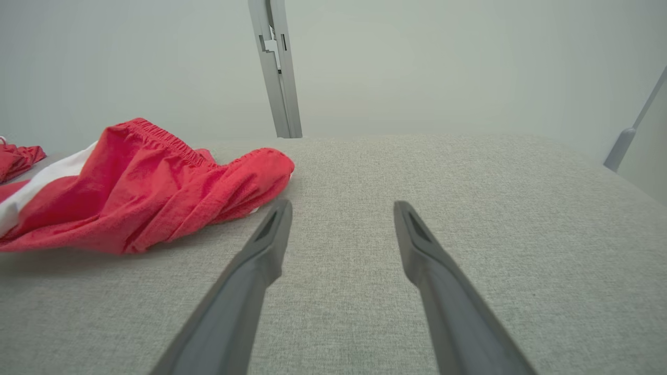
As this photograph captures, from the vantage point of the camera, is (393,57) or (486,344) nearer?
(486,344)

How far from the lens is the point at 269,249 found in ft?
0.265

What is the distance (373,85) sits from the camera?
2.150 ft

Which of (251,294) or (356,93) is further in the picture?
(356,93)

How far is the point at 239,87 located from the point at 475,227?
649 mm

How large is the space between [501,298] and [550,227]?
0.335 ft

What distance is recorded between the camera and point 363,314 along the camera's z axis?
0.573ft

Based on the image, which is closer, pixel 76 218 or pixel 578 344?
pixel 578 344

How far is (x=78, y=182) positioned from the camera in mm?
206

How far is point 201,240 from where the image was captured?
235 millimetres

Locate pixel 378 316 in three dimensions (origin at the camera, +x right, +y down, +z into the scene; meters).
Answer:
(0.031, 0.088, 0.173)

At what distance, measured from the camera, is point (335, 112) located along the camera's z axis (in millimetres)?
699

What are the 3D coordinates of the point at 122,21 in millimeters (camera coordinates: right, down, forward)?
(-505, -396, 588)

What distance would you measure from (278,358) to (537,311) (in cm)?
17.4

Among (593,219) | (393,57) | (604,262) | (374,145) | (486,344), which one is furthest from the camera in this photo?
(393,57)

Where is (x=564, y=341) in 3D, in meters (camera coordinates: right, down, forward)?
(0.144, 0.097, 0.153)

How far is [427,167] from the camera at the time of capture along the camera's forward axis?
319 mm

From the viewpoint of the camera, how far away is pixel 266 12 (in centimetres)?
58.2

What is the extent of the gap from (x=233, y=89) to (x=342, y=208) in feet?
1.866

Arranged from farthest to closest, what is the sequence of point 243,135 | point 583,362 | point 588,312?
point 243,135
point 588,312
point 583,362

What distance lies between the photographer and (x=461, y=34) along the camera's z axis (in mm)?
579

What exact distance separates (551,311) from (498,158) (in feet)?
0.714

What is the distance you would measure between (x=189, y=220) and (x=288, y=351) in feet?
0.421
